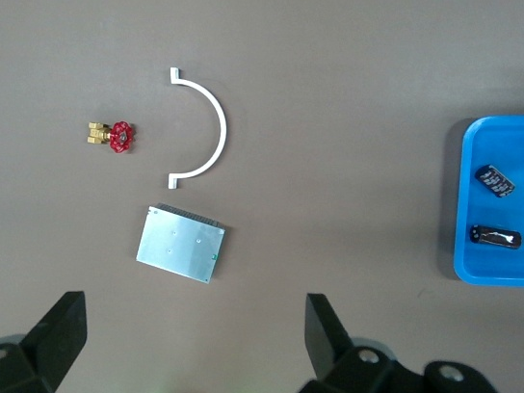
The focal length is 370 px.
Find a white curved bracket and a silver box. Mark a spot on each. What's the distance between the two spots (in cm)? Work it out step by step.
White curved bracket: pixel (175, 81), depth ≈ 60.4 cm
Silver box: pixel (180, 240), depth ≈ 61.8 cm
Difference across the image ≈ 26.0 cm
Depth difference = 61.8 - 60.4 = 1.4 cm
Straight-line distance = sqrt(difference across the image^2 + depth difference^2) = sqrt(26.0^2 + 1.4^2) = 26.0 cm
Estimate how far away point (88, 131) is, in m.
0.649
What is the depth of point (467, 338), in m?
0.622
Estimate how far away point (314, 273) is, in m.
0.636
